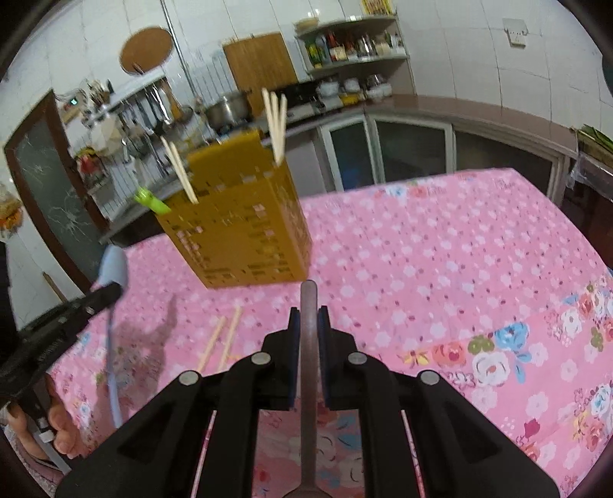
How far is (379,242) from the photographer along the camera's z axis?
28.7 cm

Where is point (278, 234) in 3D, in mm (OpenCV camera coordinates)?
(-29, -17, 234)

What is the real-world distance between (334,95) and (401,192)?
3.740 ft

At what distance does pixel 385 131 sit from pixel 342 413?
128.8cm

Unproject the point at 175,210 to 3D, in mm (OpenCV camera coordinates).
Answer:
(-142, -44, 225)

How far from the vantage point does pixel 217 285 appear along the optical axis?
302 mm

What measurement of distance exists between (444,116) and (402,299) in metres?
0.914

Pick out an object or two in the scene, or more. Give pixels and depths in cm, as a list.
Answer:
- holder (238,230): 23.6 cm
- dark metal spoon (308,345): 10.6 cm

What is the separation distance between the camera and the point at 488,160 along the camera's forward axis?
0.693 m

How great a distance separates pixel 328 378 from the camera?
0.068 metres

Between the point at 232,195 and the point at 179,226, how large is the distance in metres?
0.085

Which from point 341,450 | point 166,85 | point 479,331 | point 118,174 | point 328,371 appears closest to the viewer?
point 328,371

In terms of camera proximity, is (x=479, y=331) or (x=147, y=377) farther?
(x=147, y=377)

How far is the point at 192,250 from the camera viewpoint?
0.263 m

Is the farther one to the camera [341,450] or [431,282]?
[431,282]

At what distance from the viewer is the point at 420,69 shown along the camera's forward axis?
3.574 ft

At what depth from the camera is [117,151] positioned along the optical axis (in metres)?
1.029

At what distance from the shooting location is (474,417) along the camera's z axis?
4.1 cm
